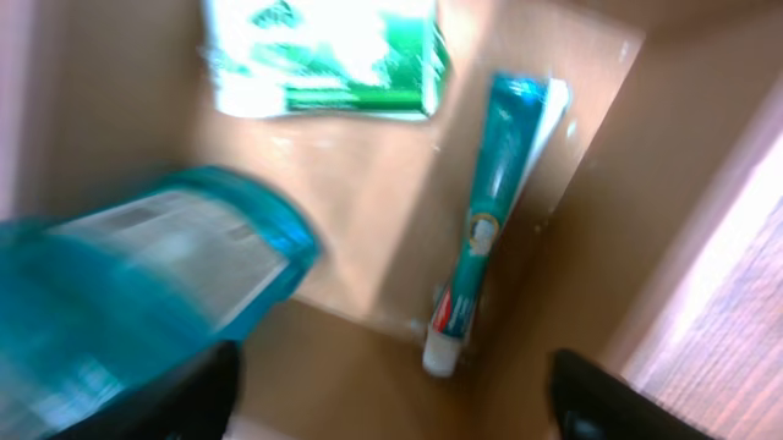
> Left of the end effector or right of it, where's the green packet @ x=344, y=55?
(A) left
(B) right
A
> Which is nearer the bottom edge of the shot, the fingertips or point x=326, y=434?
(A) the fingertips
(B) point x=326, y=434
B
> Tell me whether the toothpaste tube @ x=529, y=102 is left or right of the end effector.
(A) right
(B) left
A
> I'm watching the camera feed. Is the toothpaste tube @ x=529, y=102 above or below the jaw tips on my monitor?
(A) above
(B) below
A
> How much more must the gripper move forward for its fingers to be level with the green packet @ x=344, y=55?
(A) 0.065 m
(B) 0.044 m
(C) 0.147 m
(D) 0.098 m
D
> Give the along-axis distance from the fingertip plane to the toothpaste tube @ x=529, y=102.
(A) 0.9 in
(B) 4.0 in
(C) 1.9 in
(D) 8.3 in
B
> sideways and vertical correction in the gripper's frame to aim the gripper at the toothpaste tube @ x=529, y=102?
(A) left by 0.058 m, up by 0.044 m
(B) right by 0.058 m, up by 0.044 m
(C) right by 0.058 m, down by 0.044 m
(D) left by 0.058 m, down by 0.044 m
B
